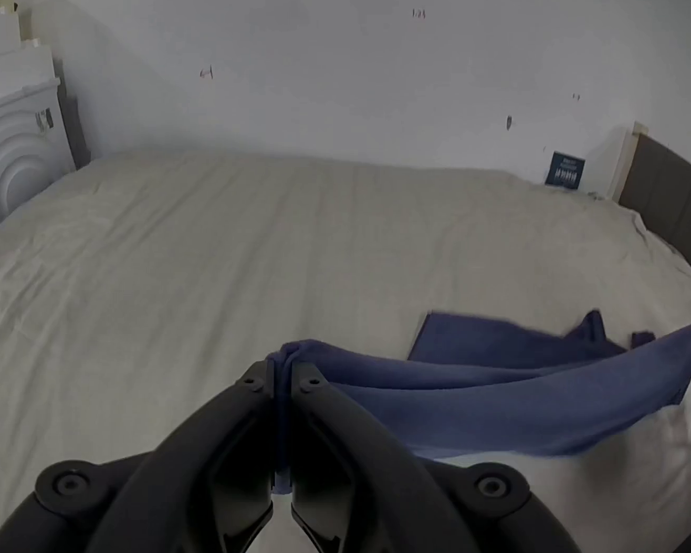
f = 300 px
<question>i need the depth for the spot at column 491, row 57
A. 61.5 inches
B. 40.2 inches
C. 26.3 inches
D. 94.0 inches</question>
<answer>C</answer>
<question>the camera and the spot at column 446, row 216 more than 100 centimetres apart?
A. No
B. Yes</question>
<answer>A</answer>
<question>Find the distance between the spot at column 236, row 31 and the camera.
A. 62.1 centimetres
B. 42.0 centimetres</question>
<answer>A</answer>
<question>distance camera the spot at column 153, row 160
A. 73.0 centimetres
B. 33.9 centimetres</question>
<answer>A</answer>
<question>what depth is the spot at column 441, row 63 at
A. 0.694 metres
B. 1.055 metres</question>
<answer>A</answer>
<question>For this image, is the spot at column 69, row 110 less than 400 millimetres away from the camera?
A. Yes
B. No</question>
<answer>B</answer>
